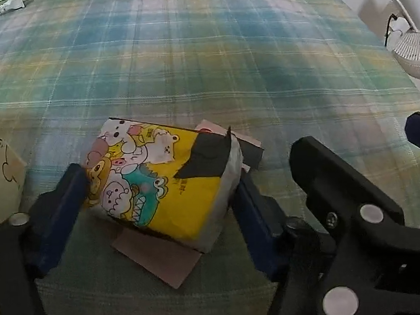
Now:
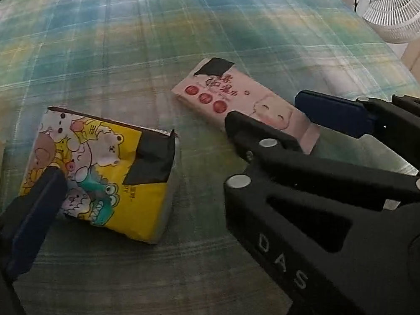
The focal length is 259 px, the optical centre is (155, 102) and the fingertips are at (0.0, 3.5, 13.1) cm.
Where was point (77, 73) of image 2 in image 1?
[99, 100]
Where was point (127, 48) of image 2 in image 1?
[154, 77]
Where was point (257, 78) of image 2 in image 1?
[287, 124]
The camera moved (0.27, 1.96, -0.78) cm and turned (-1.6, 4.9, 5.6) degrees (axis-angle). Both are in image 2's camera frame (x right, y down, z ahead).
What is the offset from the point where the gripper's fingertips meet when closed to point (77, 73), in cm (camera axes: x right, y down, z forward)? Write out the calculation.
Same point in image 1: (99, 100)
Lens distortion: small
Without the rotation = (99, 100) rotated by (1.6, -4.9, -5.6) degrees = (75, 99)
Shift in y = 99 − 73 = 26 px
Pixels from centre = 99 − 102 = -3 px
Depth = (focal length × move down − pixels from centre × move ahead) ÷ shift = (259 × 1.96 − (-3) × (-0.78)) ÷ 26 = (507.64 − 2.34) ÷ 26 = 505.3 ÷ 26 = 19.4 cm
Right of the camera ≈ -6.1 cm
Down from the camera ≈ -2.3 cm
From the fingertips = (right, down, depth) − fingertips = (-6.1, -2.3, 19.4) − (0.0, 3.5, 13.1) = (-6.1, -5.8, 6.3) cm
If I closed now, would that point be between the fingertips? no
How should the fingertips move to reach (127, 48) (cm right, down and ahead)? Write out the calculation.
Same point in image 1: (154, 77)
Lens distortion: small
Without the rotation = (154, 77) rotated by (1.6, -4.9, -5.6) degrees = (129, 71)
Shift in y = 71 − 48 = 23 px
Pixels from centre = 71 − 102 = -31 px
Depth = (focal length × move down − pixels from centre × move ahead) ÷ shift = (259 × 1.96 − (-31) × (-0.78)) ÷ 23 = (507.64 − 24.18) ÷ 23 = 483.46 ÷ 23 = 21.0 cm
Right of the camera = (x − centre x) × depth ÷ focal length = (127 − 155) × 21.0 ÷ 259 = -2.3 cm
Down from the camera = (y − centre y) × depth ÷ focal length = (48 − 102) × 21.0 ÷ 259 = -4.4 cm
From the fingertips = (right, down, depth) − fingertips = (-2.3, -4.4, 21.0) − (0.0, 3.5, 13.1) = (-2.3, -7.9, 7.9) cm
If I closed now, would that point be between the fingertips? no
